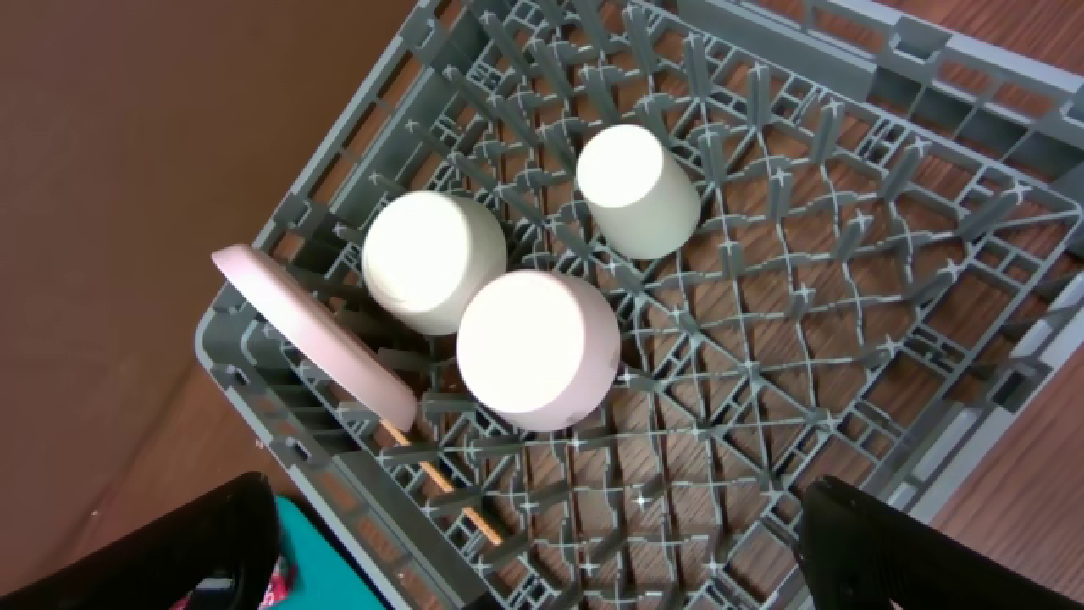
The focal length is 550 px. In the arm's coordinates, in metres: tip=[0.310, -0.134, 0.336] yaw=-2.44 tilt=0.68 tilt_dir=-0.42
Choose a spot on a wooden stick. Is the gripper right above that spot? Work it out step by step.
Wooden stick: pixel (434, 473)
Spot straight below the gripper: (690, 427)
Gap right in the image ≈ -0.207 m
Gap up in the image ≈ -0.041 m
Image right, in the arm's axes = (cos(yaw), sin(yaw)) = (cos(-2.44), sin(-2.44)) = (-0.764, -0.645)
Image up, in the arm's axes = (-sin(yaw), cos(yaw)) = (0.645, -0.764)
Move = gap right × image right + gap up × image up = -0.207 × (-0.764, -0.645) + (-0.041) × (0.645, -0.764) = (0.132, 0.165) m
Target = tip + move = (0.310, -0.134) + (0.132, 0.165) = (0.442, 0.031) m
Length of the move = √(0.132² + 0.165²) = 0.211 m
Lined up (within 0.02 m)? 0.211 ≥ 0.02, so no
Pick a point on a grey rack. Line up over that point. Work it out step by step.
Grey rack: pixel (966, 166)
Spot straight below the gripper: (690, 427)
Gap right in the image ≈ 0.188 m
Gap up in the image ≈ 0.175 m
Image right, in the arm's axes = (cos(yaw), sin(yaw)) = (cos(-2.44), sin(-2.44)) = (-0.764, -0.645)
Image up, in the arm's axes = (-sin(yaw), cos(yaw)) = (0.645, -0.764)
Move = gap right × image right + gap up × image up = 0.188 × (-0.764, -0.645) + 0.175 × (0.645, -0.764) = (-0.031, -0.255) m
Target = tip + move = (0.310, -0.134) + (-0.031, -0.255) = (0.279, -0.389) m
Length of the move = √((-0.031)² + (-0.255)²) = 0.257 m
Lined up already (within 0.02 m)? 0.257 ≥ 0.02, so no
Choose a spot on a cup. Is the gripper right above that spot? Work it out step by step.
Cup: pixel (637, 188)
Spot straight below the gripper: (690, 427)
Gap right in the image ≈ -0.017 m
Gap up in the image ≈ 0.147 m
Image right, in the arm's axes = (cos(yaw), sin(yaw)) = (cos(-2.44), sin(-2.44)) = (-0.764, -0.645)
Image up, in the arm's axes = (-sin(yaw), cos(yaw)) = (0.645, -0.764)
Move = gap right × image right + gap up × image up = -0.017 × (-0.764, -0.645) + 0.147 × (0.645, -0.764) = (0.108, -0.101) m
Target = tip + move = (0.310, -0.134) + (0.108, -0.101) = (0.418, -0.235) m
Length of the move = √(0.108² + (-0.101)²) = 0.148 m
Lined up (within 0.02 m)? 0.148 ≥ 0.02, so no
